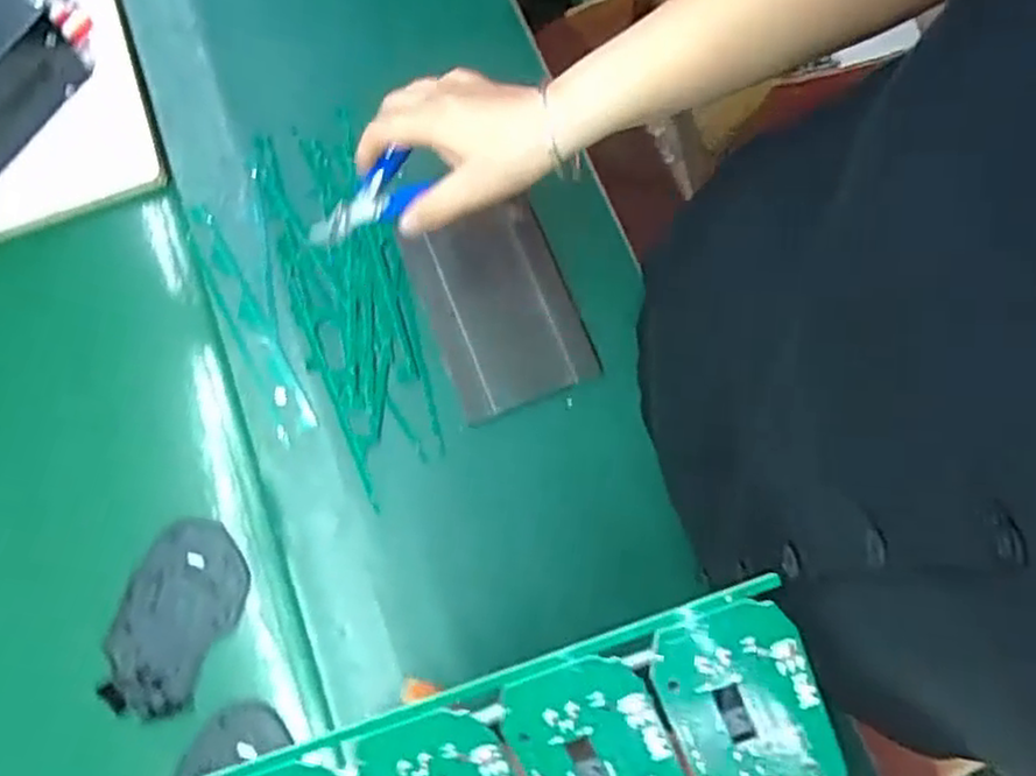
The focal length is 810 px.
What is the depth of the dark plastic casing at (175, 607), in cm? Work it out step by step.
Edge pixels: (224, 526), (114, 713)
Real size ~ 13.8 cm
Apparent size = sqrt((224 - 114)**2 + (713 - 526)**2) = 217 px
Depth = focal length * real size / apparent size = 810 * 13.8 / 217 = 51.5 cm
